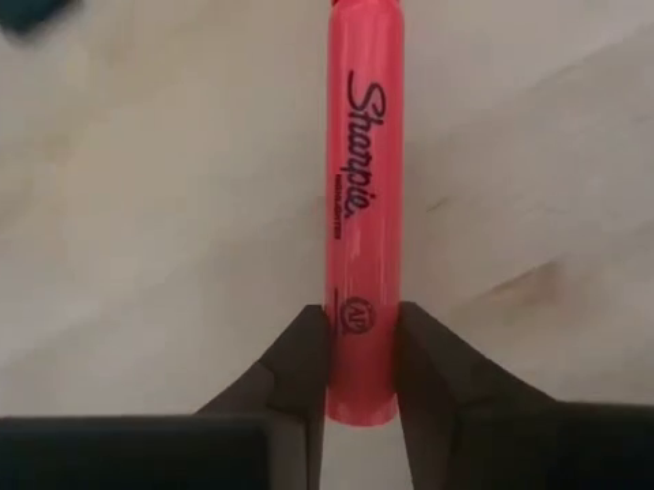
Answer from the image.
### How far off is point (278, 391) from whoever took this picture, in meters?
0.063

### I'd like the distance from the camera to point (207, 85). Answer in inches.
5.0

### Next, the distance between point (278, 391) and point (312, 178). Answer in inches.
3.0

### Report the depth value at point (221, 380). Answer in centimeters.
13.5

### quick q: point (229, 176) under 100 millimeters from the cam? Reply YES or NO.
NO

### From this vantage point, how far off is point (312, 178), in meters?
0.126

